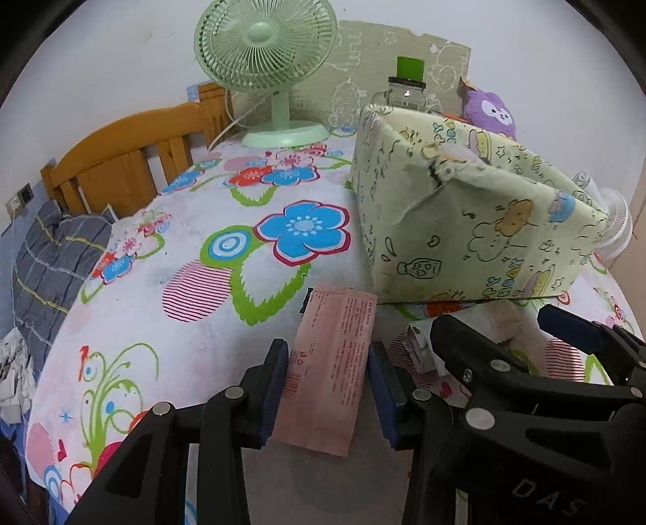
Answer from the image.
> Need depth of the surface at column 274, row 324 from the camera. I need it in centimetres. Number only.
14.5
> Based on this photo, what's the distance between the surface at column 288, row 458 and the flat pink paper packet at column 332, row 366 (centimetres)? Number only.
5.1
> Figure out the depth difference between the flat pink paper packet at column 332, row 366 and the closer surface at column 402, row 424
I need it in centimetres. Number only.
4.7
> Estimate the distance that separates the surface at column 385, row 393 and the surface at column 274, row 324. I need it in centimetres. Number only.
8.4
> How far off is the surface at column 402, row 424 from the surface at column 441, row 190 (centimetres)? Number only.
8.6
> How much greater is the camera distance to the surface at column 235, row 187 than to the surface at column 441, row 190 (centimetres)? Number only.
18.4
